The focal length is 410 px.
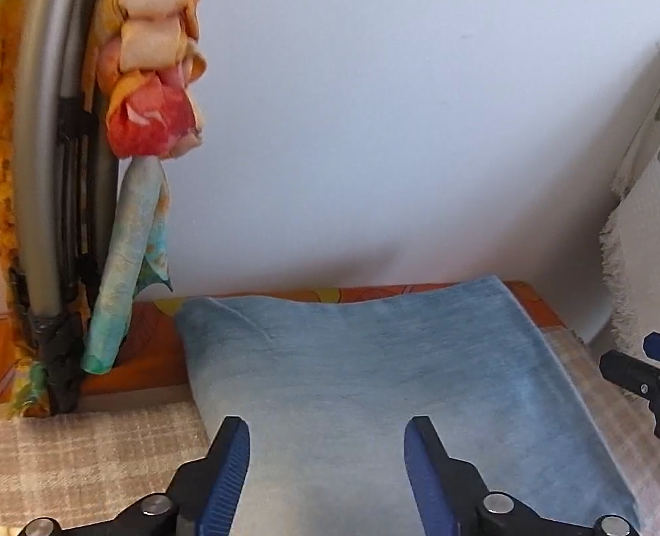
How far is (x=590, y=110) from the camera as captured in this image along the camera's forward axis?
1.120 ft

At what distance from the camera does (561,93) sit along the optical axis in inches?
12.29

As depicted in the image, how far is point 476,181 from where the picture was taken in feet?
1.124

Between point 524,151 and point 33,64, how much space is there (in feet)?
1.221

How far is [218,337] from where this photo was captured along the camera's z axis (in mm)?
223

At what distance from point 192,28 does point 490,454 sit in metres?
0.251

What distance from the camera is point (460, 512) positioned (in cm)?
6.9

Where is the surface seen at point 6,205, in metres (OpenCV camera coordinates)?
(-0.171, -0.041, 0.167)

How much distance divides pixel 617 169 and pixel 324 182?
1.336 feet

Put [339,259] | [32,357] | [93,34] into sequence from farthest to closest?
[339,259]
[32,357]
[93,34]

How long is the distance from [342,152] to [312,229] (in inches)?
2.50

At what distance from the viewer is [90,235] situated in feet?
0.561

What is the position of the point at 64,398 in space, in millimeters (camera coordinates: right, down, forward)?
(-137, 62, 170)

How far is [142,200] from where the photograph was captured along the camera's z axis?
6.27 inches

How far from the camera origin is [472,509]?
6.9 cm

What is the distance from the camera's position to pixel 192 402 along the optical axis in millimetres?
221

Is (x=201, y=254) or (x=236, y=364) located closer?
(x=236, y=364)

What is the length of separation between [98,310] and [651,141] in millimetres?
577

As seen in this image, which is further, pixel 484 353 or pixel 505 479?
pixel 484 353

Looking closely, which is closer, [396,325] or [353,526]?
[353,526]

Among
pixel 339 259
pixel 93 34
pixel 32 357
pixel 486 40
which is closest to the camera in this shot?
pixel 93 34

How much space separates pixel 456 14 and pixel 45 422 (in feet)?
1.164

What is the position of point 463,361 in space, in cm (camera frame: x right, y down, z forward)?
(8.7, 5.9, 25.2)
